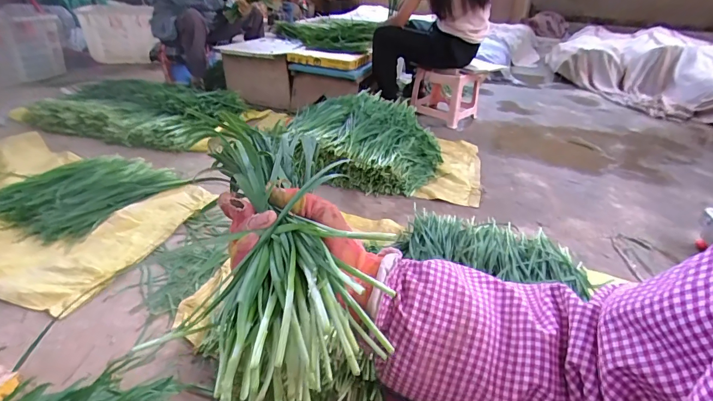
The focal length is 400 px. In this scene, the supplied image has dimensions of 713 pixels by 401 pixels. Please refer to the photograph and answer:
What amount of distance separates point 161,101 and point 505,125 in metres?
1.620

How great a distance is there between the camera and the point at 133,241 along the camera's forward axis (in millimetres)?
1023

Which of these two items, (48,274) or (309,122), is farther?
(309,122)

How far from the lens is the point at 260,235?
30.6 centimetres

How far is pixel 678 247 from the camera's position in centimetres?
114.3

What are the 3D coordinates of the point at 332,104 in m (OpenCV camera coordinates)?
(-0.091, -0.361, 1.503)

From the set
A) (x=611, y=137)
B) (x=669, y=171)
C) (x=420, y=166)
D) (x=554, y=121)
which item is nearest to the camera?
(x=420, y=166)

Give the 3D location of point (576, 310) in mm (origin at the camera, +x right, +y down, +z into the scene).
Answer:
(170, 85, 310)

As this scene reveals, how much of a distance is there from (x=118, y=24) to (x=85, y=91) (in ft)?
3.126

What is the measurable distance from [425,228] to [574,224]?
567 mm

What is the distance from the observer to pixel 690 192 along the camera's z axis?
1477 millimetres

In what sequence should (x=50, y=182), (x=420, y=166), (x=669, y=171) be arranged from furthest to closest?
1. (x=669, y=171)
2. (x=420, y=166)
3. (x=50, y=182)

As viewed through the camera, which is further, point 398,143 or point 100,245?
point 398,143

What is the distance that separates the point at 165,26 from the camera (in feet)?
6.123

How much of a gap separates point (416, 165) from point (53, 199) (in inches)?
42.87

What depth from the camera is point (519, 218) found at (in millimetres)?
1247

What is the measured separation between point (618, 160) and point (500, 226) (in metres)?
1.020

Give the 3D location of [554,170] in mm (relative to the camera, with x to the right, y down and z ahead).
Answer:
(791, -119, 1606)

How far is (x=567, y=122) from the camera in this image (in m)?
2.230

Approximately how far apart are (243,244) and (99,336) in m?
0.694

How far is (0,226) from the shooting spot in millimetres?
1024

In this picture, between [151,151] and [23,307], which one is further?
[151,151]

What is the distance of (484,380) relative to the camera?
11.69 inches
